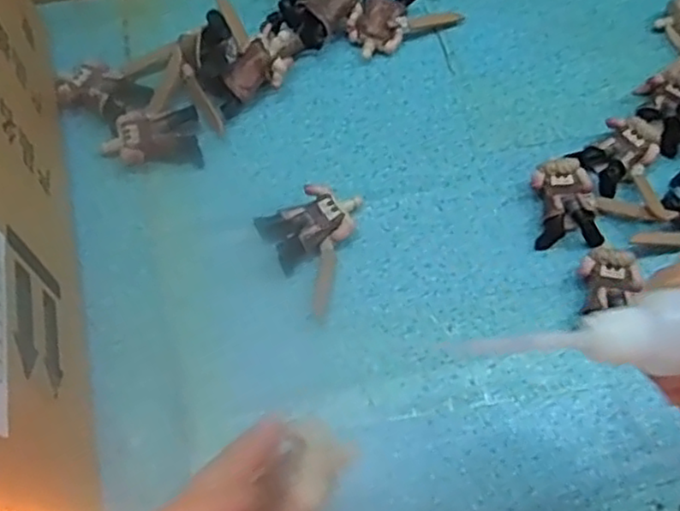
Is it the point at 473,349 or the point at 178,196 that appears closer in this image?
the point at 473,349

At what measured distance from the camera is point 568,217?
0.399m

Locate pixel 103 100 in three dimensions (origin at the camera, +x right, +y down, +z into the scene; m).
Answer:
(-0.145, -0.095, 0.417)

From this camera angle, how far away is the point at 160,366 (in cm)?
35.8

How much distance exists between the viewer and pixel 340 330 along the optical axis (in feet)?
1.210

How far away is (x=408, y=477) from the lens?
1.103ft

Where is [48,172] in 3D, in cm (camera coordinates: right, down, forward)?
(-15.0, -4.2, 34.9)

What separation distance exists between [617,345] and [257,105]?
1.000ft

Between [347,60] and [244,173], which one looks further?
[347,60]

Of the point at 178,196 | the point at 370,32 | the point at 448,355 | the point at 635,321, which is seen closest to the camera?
the point at 635,321

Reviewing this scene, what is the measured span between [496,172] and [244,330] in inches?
7.22

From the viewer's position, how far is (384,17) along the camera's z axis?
1.498 feet

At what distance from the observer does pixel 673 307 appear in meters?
0.191

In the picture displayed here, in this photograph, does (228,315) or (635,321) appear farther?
(228,315)

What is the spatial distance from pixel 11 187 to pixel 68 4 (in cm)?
25.3

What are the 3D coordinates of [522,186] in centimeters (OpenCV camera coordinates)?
(11.2, -4.2, 41.6)

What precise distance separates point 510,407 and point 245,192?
19.4cm

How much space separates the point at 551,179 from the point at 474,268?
72mm

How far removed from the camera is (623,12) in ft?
1.619

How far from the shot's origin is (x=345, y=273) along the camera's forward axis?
385mm

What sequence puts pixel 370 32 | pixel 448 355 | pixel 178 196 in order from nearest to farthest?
pixel 448 355
pixel 178 196
pixel 370 32

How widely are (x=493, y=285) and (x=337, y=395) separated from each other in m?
0.110

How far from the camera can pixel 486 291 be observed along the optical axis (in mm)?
384
